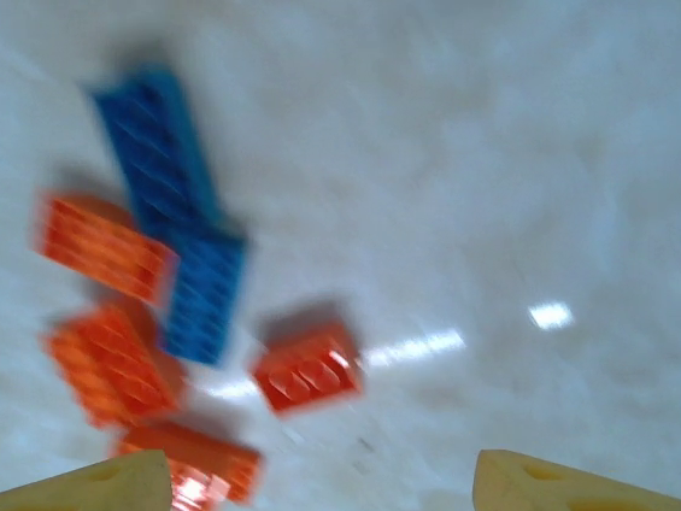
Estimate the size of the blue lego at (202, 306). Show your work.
Physical size ≈ 6.6 cm
Endpoints: (200, 361), (207, 228)
Size in pixels = √((207 - 200)² + (361 - 228)²) = 133 px
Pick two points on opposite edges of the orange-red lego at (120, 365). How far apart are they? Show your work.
Physical size ≈ 6.3 cm
Endpoints: (91, 314), (150, 417)
Size in pixels = √((150 - 91)² + (417 - 314)²) = 119 px
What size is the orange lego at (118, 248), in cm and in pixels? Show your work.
Physical size ≈ 6.4 cm
Endpoints: (46, 214), (173, 274)
Size in pixels = √((173 - 46)² + (274 - 214)²) = 140 px
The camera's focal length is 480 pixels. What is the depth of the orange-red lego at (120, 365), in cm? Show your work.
Depth = focal length × physical size / size in pixels = 480 × 6.3 / 119 = 25.4 cm
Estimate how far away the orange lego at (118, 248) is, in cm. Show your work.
Depth = focal length × physical size / size in pixels = 480 × 6.4 / 140 = 21.9 cm
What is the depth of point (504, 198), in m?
0.206
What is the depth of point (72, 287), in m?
0.250
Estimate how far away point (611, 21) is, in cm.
17.6
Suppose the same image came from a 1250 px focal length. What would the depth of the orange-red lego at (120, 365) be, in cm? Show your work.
Depth = focal length × physical size / size in pixels = 1250 × 6.3 / 119 = 66.2 cm
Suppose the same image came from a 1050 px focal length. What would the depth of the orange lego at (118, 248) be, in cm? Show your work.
Depth = focal length × physical size / size in pixels = 1050 × 6.4 / 140 = 48.0 cm
